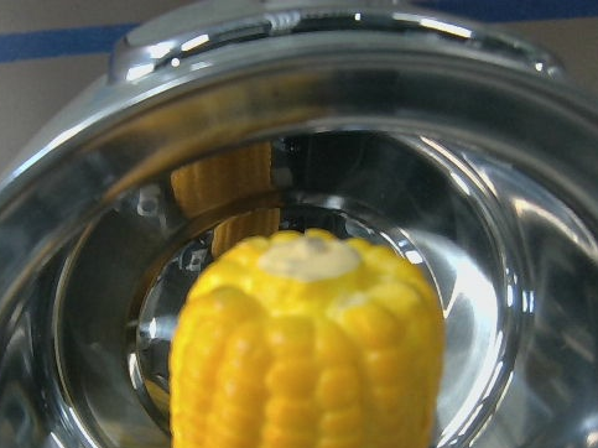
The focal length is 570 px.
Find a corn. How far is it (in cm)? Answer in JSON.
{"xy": [306, 355], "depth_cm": 9.7}
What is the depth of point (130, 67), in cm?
12.5
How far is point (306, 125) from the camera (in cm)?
12.5
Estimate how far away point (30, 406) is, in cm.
20.7
